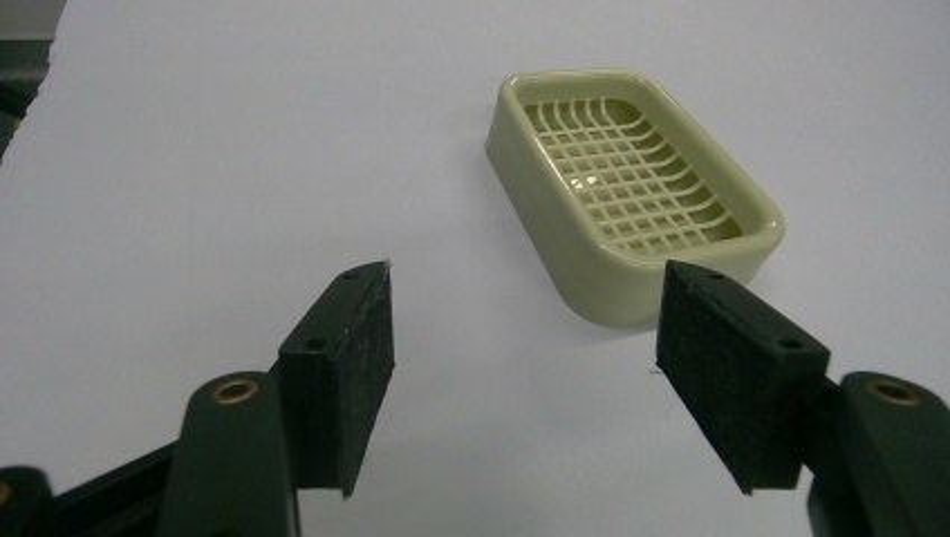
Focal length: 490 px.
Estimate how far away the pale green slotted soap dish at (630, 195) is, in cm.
21.9
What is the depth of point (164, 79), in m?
0.242
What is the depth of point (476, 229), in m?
0.204
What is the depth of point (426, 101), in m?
0.258
